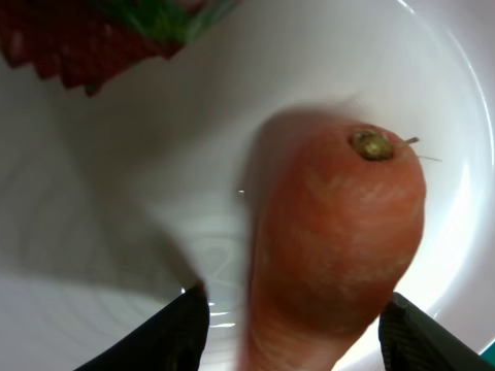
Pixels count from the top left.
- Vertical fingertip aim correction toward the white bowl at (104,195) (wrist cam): up
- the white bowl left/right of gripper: left
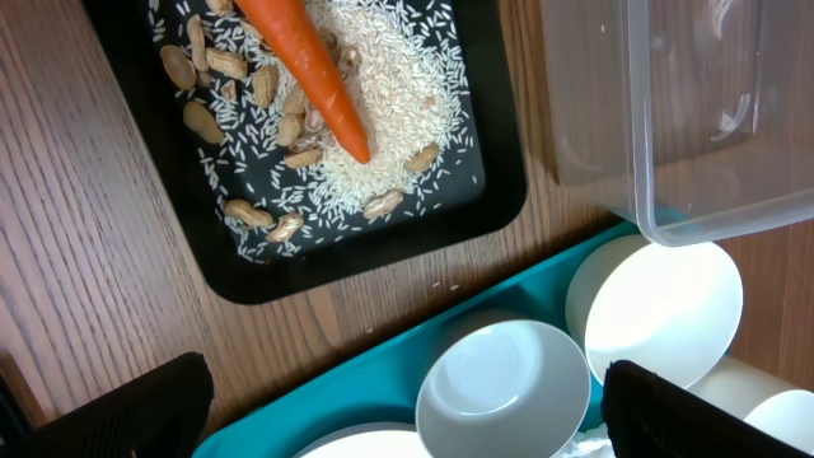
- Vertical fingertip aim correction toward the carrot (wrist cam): up
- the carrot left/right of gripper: left
